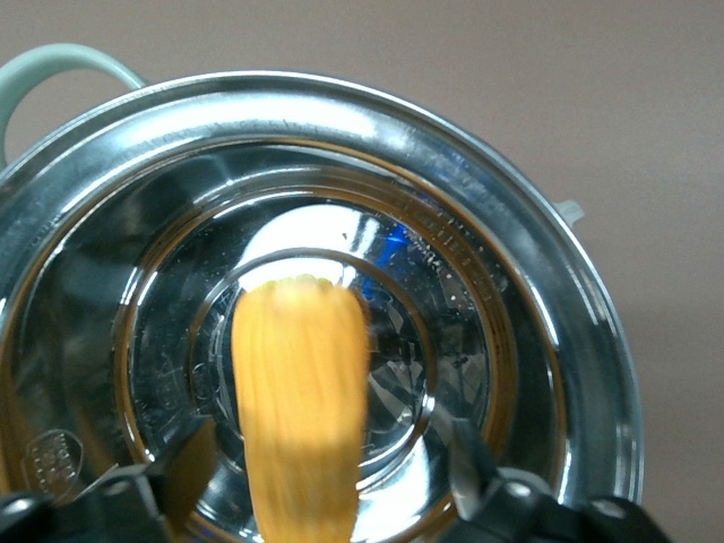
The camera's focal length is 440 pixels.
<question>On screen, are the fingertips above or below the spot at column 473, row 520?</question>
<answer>In the image, the fingertips are above the spot at column 473, row 520.</answer>
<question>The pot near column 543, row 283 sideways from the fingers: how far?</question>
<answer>The horizontal offset in the image from the tool tip to the pot near column 543, row 283 is 6.7 centimetres to the right.</answer>
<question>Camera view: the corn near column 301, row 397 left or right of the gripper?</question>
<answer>To grasp the corn near column 301, row 397, the jaws have to slide left.</answer>
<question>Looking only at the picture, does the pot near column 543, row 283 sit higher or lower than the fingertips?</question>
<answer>In the picture, the pot near column 543, row 283 appears higher than the fingertips.</answer>
